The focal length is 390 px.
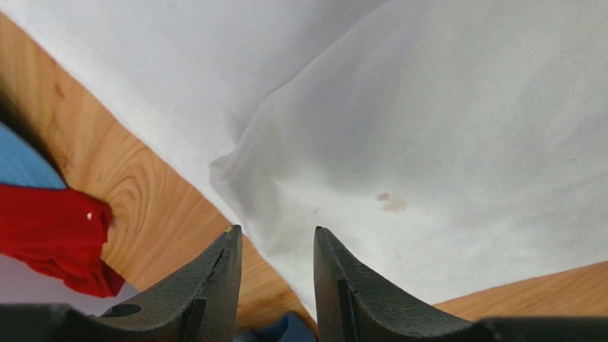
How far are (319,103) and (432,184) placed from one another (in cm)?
5.4

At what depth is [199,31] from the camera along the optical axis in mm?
160

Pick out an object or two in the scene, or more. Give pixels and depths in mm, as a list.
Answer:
- white cloth [478, 102]: 132 mm

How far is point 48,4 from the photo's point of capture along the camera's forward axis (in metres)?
0.185

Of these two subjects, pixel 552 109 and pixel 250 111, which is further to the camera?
pixel 250 111

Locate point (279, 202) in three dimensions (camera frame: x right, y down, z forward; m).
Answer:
(-0.012, 0.015, 0.187)

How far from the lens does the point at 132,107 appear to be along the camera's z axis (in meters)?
0.207

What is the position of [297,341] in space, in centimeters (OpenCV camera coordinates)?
(-0.5, 11.3, 25.5)

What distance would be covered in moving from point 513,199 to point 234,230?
0.334 feet

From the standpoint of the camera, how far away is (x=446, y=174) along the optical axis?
150 millimetres

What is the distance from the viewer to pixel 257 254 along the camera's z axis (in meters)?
0.240

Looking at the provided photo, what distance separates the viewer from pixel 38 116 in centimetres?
25.2

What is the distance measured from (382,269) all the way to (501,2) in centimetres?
12.5

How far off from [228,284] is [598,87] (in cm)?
11.7

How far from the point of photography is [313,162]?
169 mm

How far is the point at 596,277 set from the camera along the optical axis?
153 millimetres

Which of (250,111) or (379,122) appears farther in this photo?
(250,111)

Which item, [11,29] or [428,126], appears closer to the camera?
[428,126]
